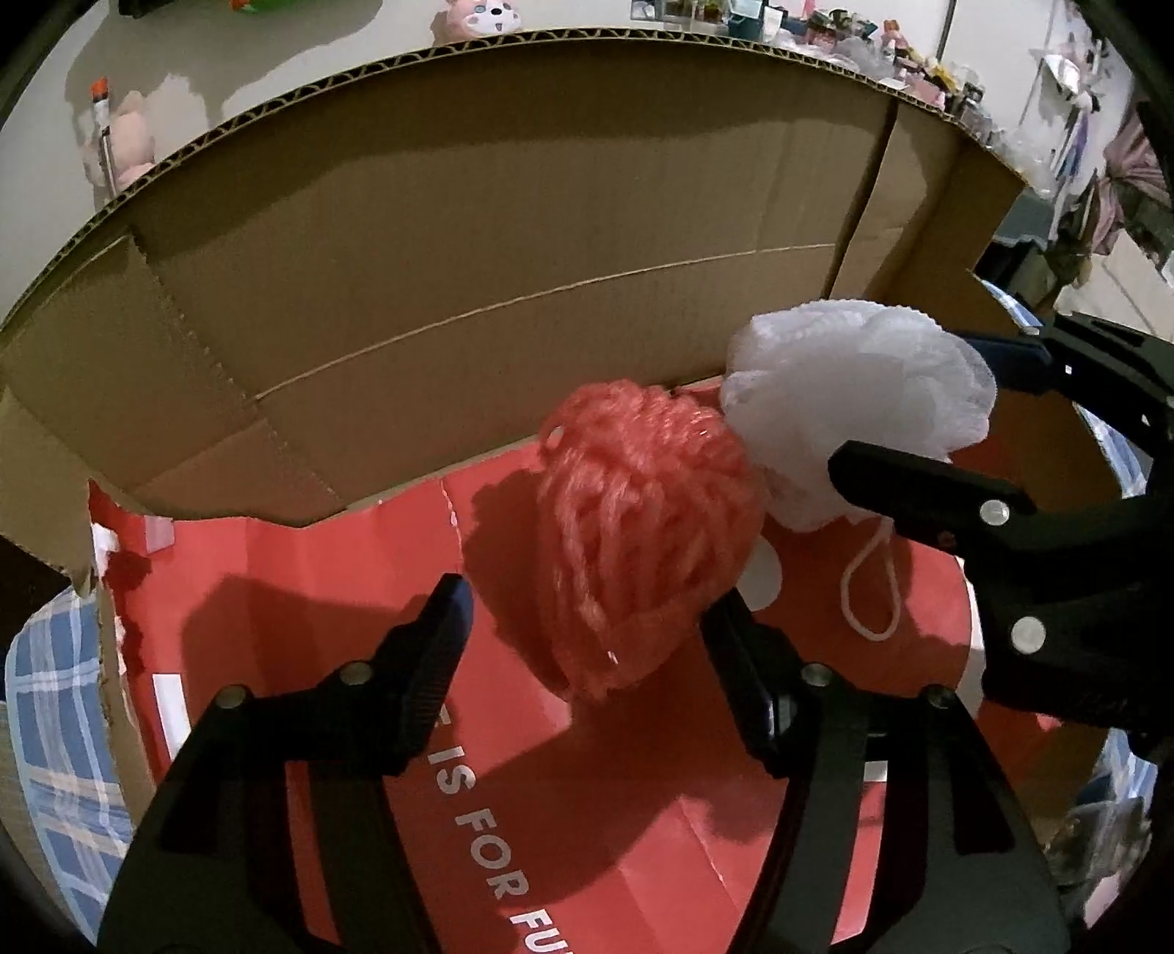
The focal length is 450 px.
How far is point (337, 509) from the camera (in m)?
0.154
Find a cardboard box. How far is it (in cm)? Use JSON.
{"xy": [356, 289], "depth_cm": 9.0}
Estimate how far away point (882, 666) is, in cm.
13.1
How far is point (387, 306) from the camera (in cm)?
9.8
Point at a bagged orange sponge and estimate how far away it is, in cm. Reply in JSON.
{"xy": [650, 492], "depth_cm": 10.4}
